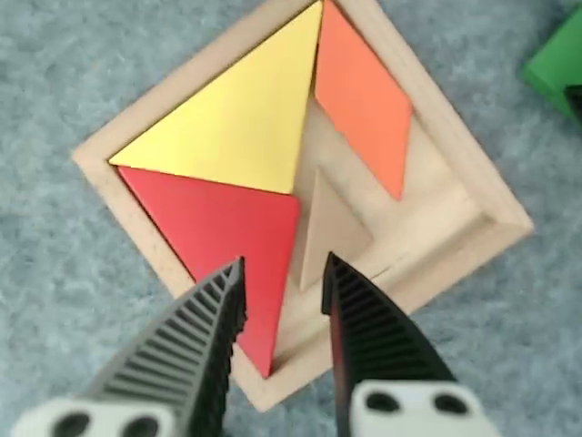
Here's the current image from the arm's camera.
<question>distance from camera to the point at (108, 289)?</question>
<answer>6.3 inches</answer>
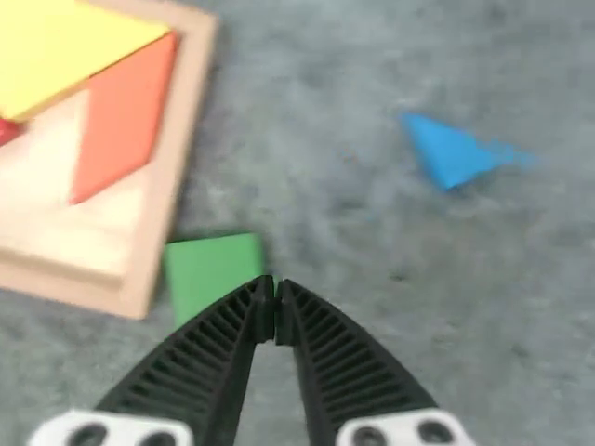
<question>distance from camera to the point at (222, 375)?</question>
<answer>3.5 inches</answer>
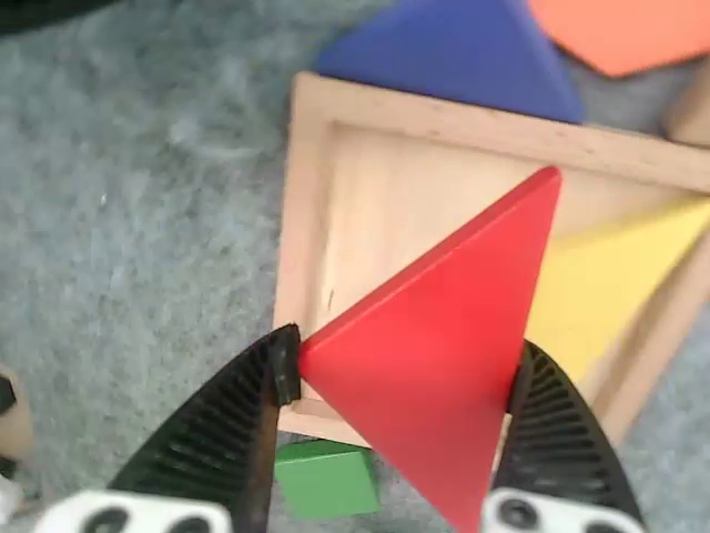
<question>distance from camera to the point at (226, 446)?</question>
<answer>3.5 inches</answer>
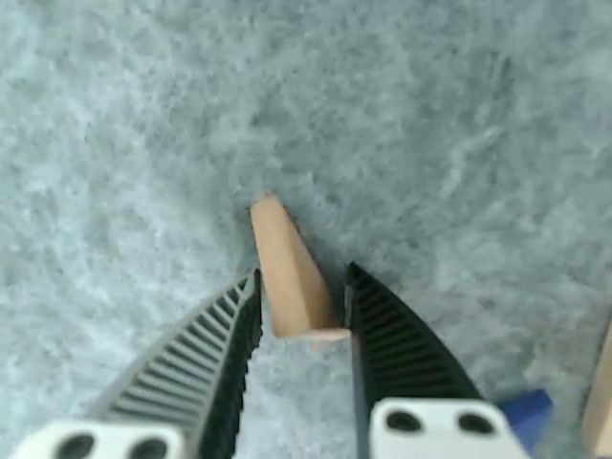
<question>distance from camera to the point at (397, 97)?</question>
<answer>3.7 inches</answer>
